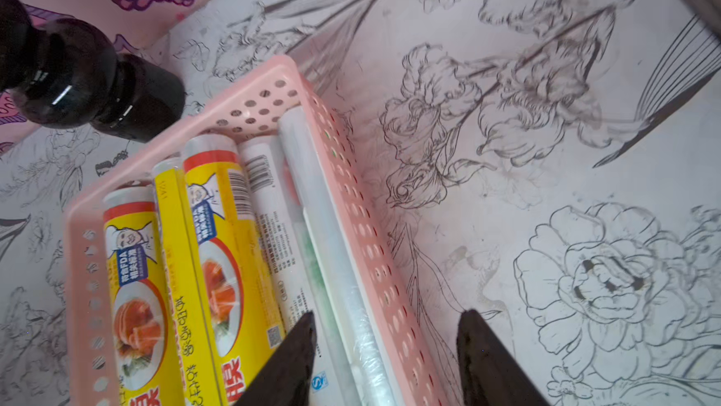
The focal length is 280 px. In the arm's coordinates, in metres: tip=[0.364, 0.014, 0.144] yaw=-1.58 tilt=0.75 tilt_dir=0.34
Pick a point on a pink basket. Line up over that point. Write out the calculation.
Pink basket: at (243, 113)
Going straight down, the gripper lands at: (442, 278)
Offset right in the picture ≈ -0.150 m
Offset up in the picture ≈ 0.122 m
Picture right, in the arm's axes = (cos(yaw), sin(yaw)) = (cos(-1.58), sin(-1.58)) = (-0.009, -1.000)
Picture up, in the arm's axes = (-sin(yaw), cos(yaw)) = (1.000, -0.009)
Move = offset right × picture right + offset up × picture up = -0.150 × (-0.009, -1.000) + 0.122 × (1.000, -0.009) = (0.123, 0.149) m
New position = tip + move = (0.364, 0.014) + (0.123, 0.149) = (0.487, 0.163) m
Length of the move = √(0.123² + 0.149²) = 0.193 m
Lined up before moving (within 0.02 m)? 0.193 ≥ 0.02, so no
